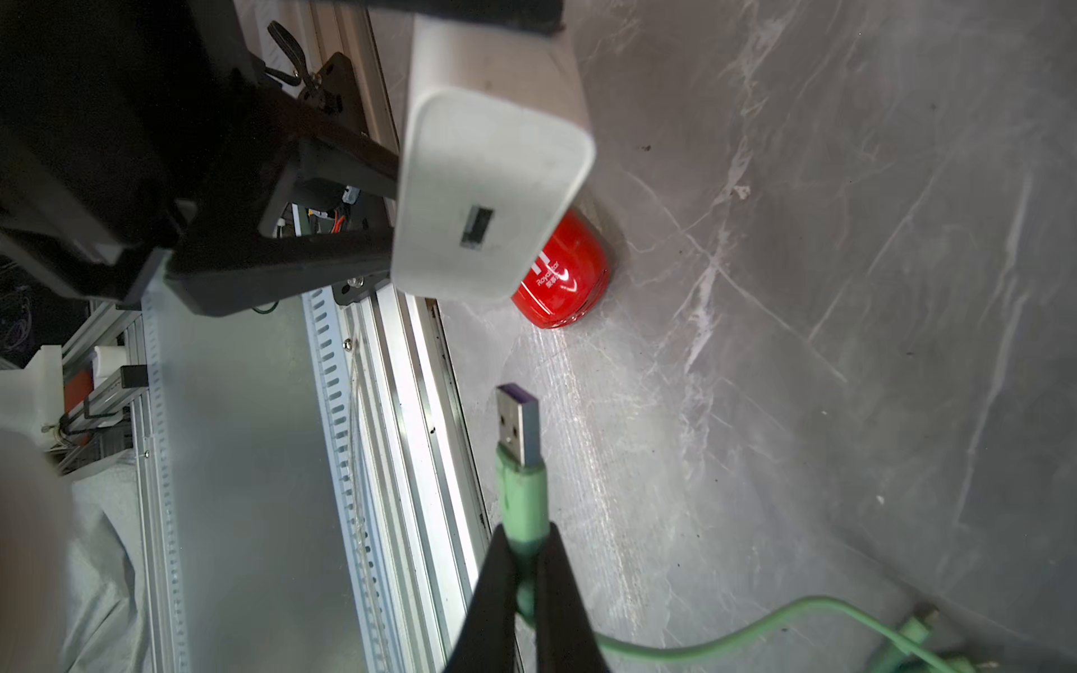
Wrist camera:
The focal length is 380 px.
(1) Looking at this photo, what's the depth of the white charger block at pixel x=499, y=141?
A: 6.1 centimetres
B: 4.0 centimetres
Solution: A
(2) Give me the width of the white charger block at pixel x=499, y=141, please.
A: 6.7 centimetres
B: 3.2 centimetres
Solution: B
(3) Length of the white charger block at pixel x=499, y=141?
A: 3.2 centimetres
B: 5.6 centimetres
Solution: B
